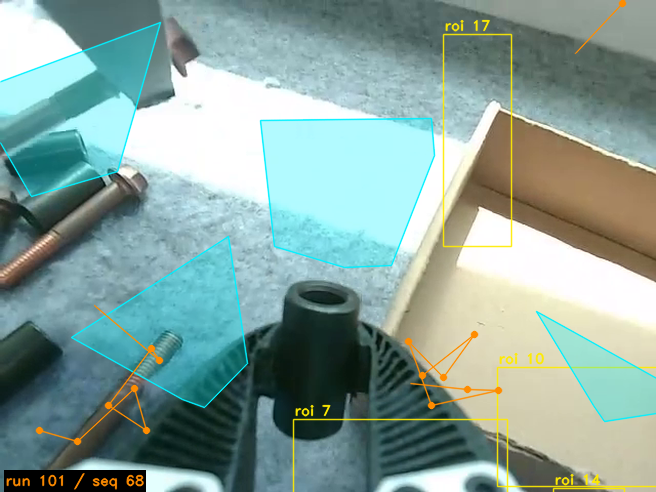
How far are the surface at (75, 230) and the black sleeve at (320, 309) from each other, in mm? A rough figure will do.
154
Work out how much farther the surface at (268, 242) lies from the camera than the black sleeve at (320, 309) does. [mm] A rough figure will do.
121
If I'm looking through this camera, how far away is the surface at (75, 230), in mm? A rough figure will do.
206
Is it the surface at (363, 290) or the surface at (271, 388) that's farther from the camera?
surface at (363, 290)
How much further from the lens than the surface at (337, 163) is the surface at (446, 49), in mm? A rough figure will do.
88
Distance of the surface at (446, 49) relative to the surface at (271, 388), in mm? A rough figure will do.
319
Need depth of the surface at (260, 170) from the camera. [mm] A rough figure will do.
252
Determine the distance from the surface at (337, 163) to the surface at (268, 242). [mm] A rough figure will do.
69
